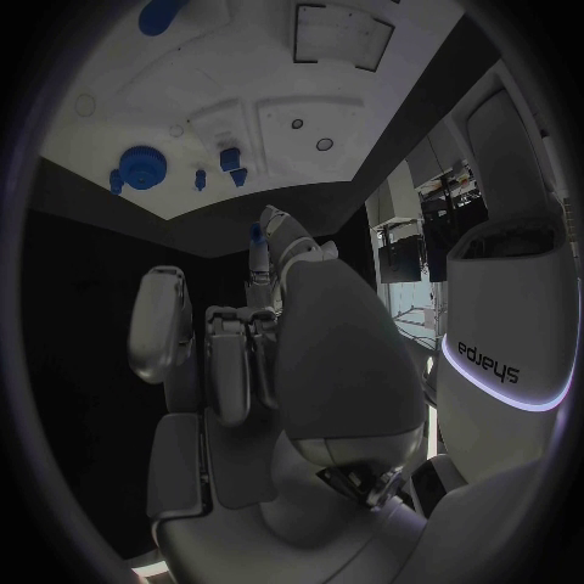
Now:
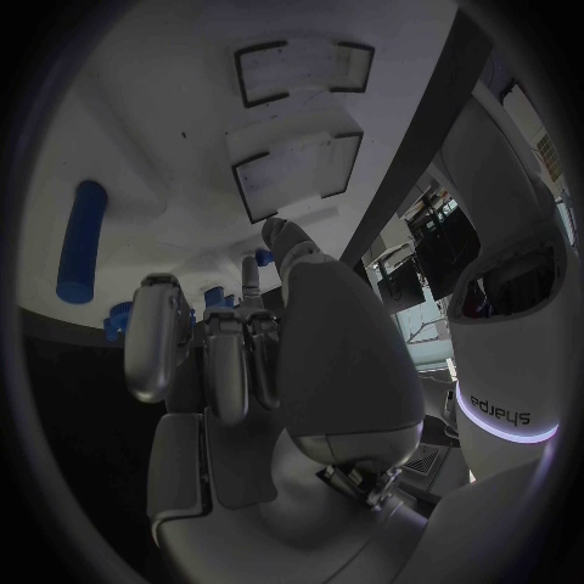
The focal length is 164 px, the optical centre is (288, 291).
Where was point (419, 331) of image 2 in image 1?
[407, 312]
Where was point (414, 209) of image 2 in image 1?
[430, 186]
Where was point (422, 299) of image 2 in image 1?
[418, 278]
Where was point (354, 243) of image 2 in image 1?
[370, 165]
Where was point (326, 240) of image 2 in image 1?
[346, 139]
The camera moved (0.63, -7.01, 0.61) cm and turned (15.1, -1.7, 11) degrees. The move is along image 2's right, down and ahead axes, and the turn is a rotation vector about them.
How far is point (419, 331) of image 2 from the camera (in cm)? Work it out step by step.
Same point in image 1: (407, 312)
Lens distortion: too large to triangulate
Estimated depth ~ 229.5 cm
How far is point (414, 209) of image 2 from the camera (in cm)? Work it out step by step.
Same point in image 1: (430, 186)
Lens distortion: too large to triangulate
Estimated depth ~ 80.2 cm
